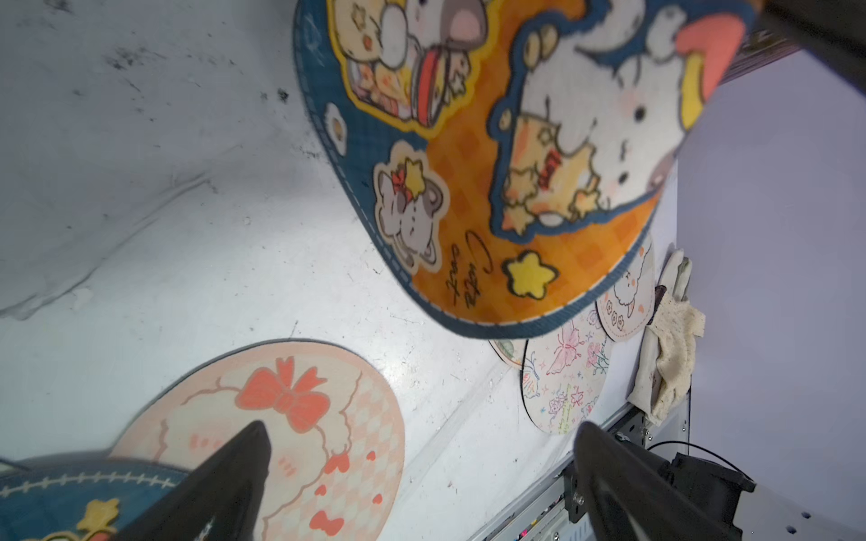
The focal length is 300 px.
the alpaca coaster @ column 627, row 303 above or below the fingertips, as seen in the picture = Above.
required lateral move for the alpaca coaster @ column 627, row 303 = Right.
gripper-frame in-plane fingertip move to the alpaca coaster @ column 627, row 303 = Right: 282 mm, down: 149 mm.
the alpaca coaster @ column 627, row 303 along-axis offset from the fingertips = 299 mm.
